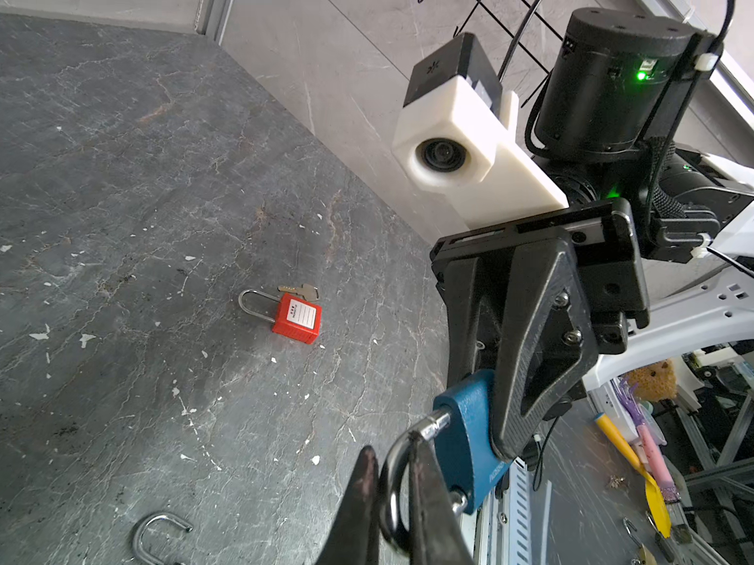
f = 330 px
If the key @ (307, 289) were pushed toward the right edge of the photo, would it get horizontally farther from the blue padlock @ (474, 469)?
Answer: no
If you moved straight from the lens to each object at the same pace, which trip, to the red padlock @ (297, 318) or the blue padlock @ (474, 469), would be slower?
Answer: the red padlock
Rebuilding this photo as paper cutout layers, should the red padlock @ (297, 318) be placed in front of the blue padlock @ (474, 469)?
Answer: no
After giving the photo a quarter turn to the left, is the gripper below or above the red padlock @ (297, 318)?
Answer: above
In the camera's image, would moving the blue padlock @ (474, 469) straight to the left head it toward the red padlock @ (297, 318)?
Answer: yes
